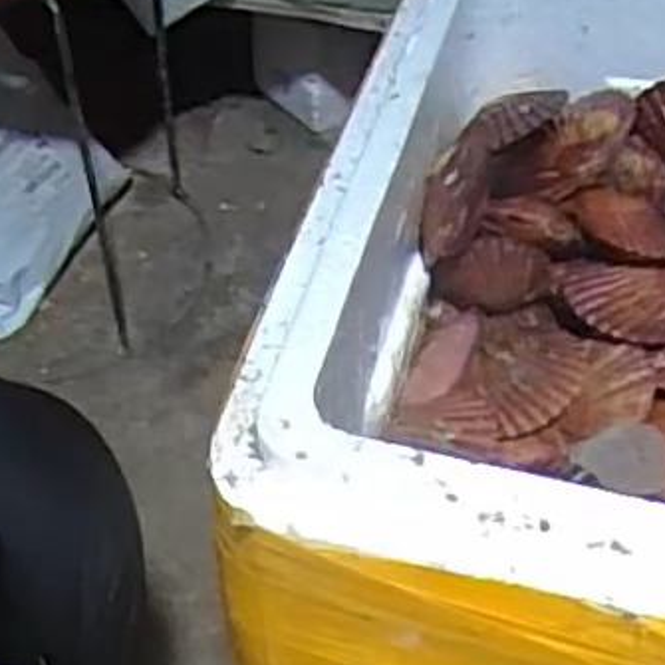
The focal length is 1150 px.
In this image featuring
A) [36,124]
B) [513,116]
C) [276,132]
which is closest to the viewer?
[513,116]

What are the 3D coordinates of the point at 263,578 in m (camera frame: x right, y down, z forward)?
(-0.024, 0.087, 0.401)

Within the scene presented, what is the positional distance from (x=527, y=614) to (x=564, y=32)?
0.365m

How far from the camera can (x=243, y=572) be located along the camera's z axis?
40.3 cm

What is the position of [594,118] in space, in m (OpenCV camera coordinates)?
(0.133, -0.109, 0.608)

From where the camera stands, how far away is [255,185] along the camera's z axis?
1.431 metres

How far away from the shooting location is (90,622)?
1.548 ft

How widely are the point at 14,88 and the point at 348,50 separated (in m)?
0.385

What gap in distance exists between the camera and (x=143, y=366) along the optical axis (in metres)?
1.224

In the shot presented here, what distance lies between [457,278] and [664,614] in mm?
282

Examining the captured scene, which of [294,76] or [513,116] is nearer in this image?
[513,116]

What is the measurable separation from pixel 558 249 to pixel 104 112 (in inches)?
37.15

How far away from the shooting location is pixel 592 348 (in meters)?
0.591

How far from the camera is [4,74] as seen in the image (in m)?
1.280

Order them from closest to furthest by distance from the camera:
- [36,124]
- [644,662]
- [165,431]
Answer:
[644,662] → [165,431] → [36,124]

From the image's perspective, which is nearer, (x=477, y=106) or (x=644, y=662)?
(x=644, y=662)

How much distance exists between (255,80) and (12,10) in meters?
0.398

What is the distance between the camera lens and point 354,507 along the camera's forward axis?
37.4 centimetres

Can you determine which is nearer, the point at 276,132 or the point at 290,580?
the point at 290,580

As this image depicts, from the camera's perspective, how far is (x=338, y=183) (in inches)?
15.50

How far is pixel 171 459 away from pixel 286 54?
0.623 metres

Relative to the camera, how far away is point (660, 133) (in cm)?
62.4

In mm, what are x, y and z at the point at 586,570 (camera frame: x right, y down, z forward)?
(78, 74, 361)
